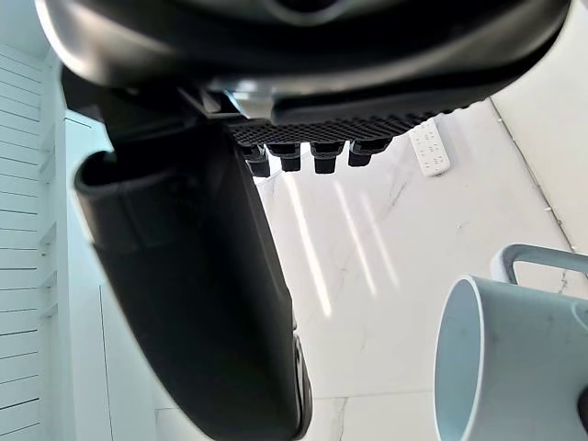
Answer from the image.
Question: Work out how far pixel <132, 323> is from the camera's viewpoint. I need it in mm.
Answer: 52

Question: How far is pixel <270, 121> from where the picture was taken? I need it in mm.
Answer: 63

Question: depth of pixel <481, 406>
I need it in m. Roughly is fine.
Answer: 0.10

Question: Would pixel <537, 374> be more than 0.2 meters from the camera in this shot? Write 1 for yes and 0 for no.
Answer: 0

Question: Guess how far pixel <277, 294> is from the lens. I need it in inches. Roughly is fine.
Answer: 3

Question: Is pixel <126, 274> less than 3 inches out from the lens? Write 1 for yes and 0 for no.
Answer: 1

